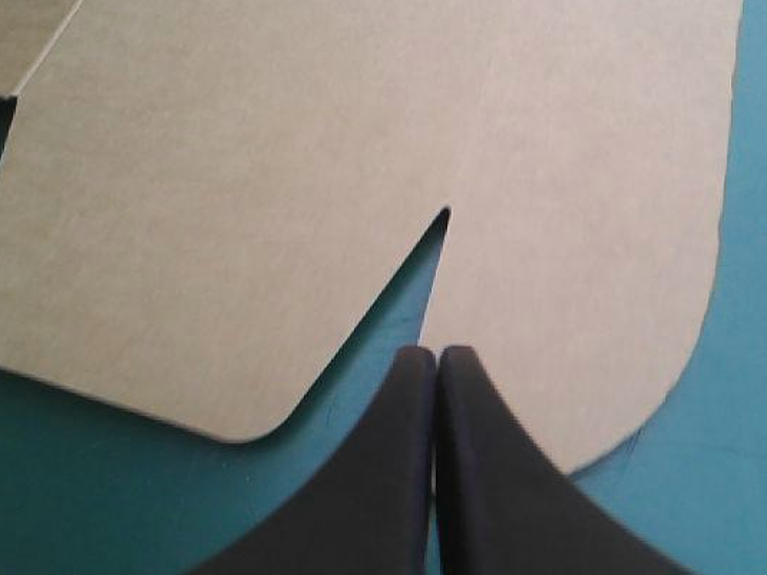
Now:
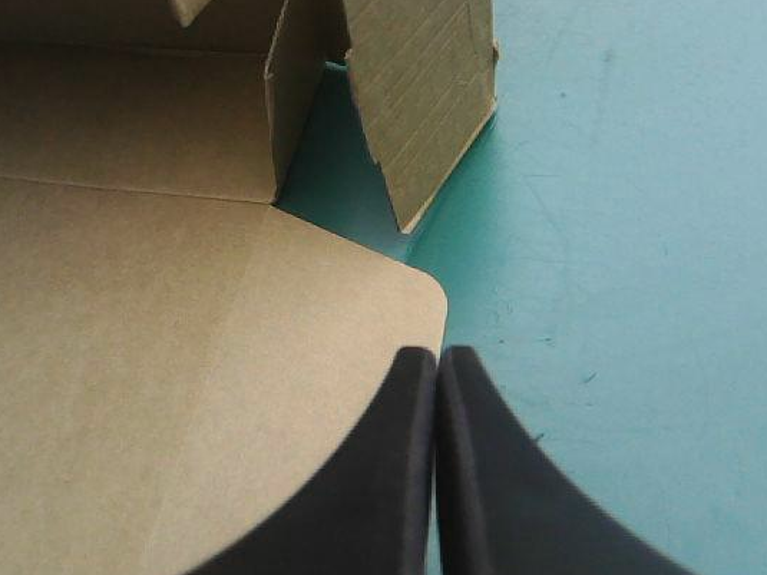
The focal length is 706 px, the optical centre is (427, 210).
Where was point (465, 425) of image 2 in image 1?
on the gripper
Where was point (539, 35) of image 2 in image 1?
out of view
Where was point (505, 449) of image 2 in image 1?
on the gripper
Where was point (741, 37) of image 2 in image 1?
out of view
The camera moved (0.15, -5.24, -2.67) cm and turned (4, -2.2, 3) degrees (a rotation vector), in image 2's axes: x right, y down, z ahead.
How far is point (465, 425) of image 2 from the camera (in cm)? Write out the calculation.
In image 1: it moves with the camera, so can't triangulate
Depth by eye ≈ 9.2 cm
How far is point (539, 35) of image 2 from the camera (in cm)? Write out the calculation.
In image 1: out of view, so can't triangulate
Depth by eye ≈ 40.4 cm
